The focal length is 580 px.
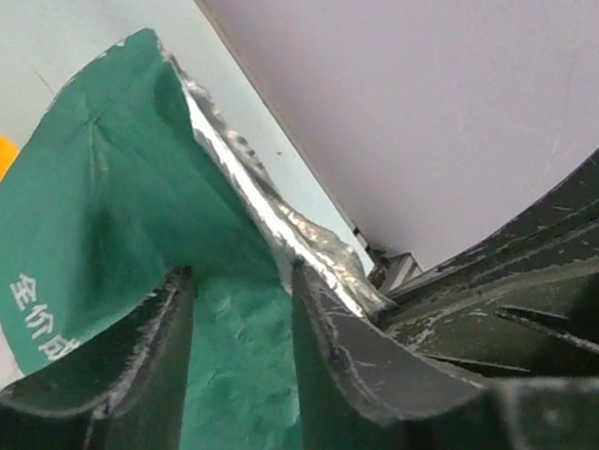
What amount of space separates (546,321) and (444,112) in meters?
0.551

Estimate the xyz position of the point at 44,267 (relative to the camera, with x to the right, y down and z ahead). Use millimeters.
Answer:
(-68, 11, 147)

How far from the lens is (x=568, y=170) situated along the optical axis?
66.8cm

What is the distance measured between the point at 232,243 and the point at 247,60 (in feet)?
2.189

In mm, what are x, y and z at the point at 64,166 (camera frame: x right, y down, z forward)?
(-63, -16, 147)

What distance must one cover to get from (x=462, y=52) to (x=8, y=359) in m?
0.608

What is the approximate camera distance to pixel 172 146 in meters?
0.140

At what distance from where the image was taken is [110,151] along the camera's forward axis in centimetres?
14.3

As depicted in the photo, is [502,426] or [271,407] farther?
[271,407]

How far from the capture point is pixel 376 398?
0.226 ft

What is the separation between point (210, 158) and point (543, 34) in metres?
0.570

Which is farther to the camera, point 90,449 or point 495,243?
point 495,243

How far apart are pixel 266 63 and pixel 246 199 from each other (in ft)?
2.159

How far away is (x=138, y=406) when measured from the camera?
65 millimetres

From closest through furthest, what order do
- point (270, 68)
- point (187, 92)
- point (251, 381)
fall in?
point (187, 92) < point (251, 381) < point (270, 68)

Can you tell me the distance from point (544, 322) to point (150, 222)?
0.120m

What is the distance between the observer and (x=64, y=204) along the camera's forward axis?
14.6cm

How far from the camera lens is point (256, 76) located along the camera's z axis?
774 millimetres

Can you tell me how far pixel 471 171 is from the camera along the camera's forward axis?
28.37 inches

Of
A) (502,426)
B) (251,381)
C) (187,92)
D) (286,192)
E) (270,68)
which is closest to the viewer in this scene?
(502,426)

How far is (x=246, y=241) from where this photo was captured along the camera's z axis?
0.470 feet

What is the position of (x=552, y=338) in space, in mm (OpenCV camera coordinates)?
(76, 34, 182)

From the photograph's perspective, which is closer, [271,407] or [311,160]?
[271,407]
